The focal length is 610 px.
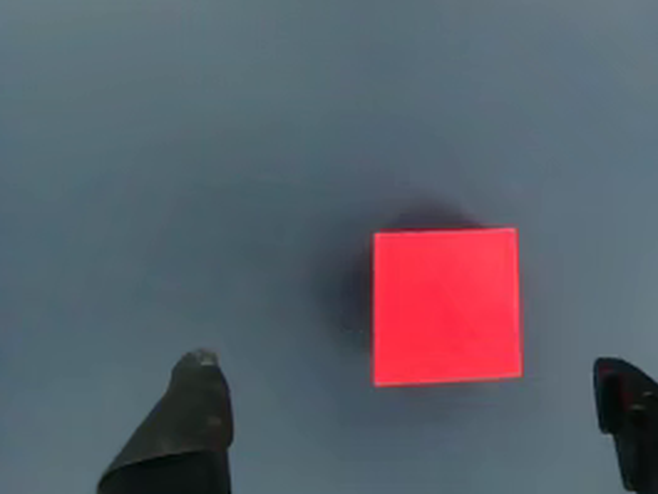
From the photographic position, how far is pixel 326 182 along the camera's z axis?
0.215 m

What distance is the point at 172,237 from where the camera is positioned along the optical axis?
221 millimetres

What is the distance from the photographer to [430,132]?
0.210m

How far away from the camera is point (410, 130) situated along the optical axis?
211 mm

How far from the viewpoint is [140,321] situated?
22.3 centimetres

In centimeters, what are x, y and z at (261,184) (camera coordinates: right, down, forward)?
(-2.1, -2.1, 21.7)

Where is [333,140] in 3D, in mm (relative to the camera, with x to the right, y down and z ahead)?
(2, -37, 214)

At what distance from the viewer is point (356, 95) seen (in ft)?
0.699

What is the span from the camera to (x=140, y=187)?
22.1 cm

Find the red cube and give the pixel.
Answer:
(448, 309)

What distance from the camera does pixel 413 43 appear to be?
0.211 m
